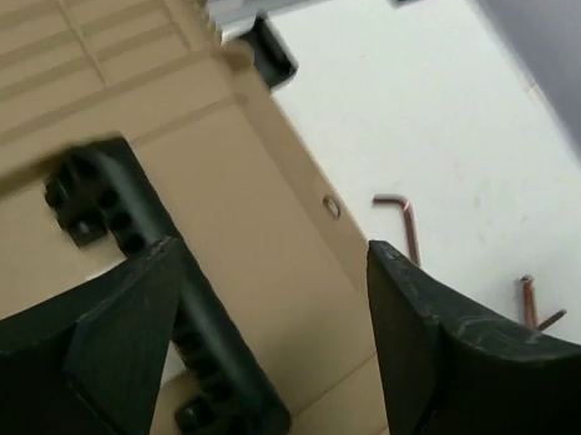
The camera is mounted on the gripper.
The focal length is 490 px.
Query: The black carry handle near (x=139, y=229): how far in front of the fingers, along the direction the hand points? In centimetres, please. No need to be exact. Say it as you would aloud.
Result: Two centimetres
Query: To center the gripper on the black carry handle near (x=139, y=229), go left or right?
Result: Left
